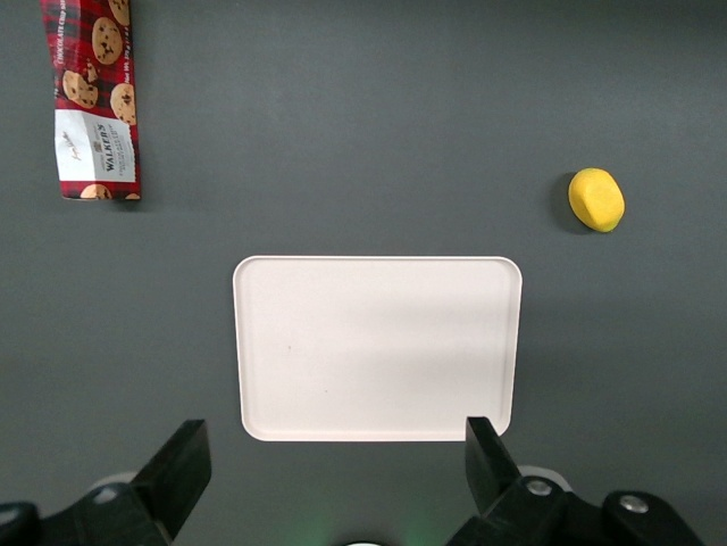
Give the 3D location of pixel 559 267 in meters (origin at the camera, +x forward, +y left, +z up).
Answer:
(0.583, -0.256, 0.015)

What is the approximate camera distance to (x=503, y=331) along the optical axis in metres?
0.601

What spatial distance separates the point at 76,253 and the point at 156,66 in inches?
10.09

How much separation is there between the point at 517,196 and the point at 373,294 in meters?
0.225

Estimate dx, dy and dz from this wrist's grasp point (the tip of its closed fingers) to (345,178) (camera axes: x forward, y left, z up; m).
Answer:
(0.394, 0.014, 0.180)

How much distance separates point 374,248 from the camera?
57.6cm

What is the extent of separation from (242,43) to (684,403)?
758 mm

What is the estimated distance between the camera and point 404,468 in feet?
2.119

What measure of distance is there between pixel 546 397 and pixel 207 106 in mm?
595

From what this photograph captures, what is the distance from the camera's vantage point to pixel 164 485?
116mm

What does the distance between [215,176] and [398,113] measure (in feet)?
0.793

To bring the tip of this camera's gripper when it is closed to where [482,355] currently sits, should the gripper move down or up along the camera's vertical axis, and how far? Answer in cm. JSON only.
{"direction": "down", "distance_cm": 5.3}

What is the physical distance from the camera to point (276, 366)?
0.607 metres

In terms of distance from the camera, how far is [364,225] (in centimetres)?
57.0

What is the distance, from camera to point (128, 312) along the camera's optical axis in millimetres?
585

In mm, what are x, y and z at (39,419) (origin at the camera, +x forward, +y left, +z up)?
(615, 460, -197)

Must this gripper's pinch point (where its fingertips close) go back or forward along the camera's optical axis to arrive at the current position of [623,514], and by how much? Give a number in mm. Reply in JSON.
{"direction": "back", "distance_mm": 71}

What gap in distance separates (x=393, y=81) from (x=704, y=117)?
38.7 cm

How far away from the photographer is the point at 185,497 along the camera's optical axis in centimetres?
12.9

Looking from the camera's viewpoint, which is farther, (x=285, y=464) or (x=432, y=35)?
(x=285, y=464)

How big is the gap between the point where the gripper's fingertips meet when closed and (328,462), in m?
0.527

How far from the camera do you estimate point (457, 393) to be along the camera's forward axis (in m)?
0.621

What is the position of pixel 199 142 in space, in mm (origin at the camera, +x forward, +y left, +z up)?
(544, 207, 169)
